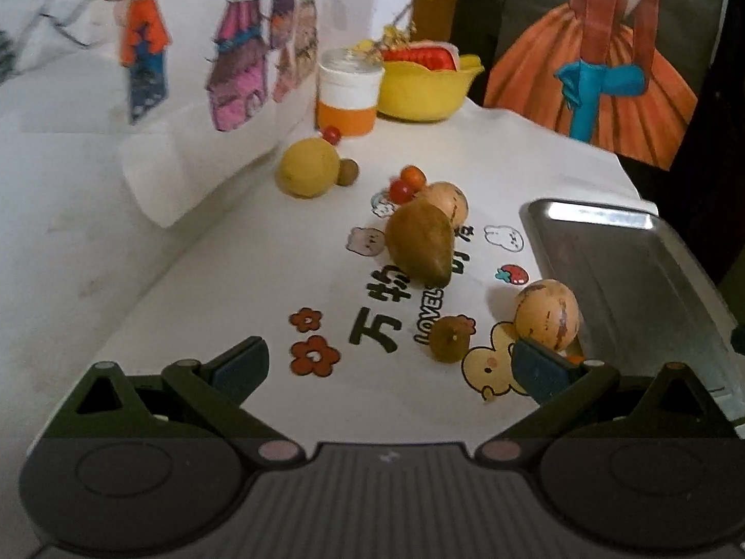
Query: Which way would a fan aimed from the small brown fruit located at column 449, row 339 at the yellow ball-shaped fruit located at column 307, row 168 push the air, right or left as seen by the camera?
Result: left
Query: If the photo is rotated 180 degrees, on which side of the striped tan melon does the yellow ball-shaped fruit located at column 307, row 168 appear, left or right?
Result: right
Query: Approaching the striped tan melon to sweep it apart from the large brown fruit located at column 420, row 246: come at it from the right or left, in camera terms?
Result: left
Query: If y increases upward from the bottom of the image, is the y of the yellow ball-shaped fruit located at column 307, row 168 minus the y of the striped tan melon negative or positive?
Result: positive
Query: Reading the image from its top edge downward, does the yellow ball-shaped fruit located at column 307, row 168 come after the striped tan melon?
Result: no
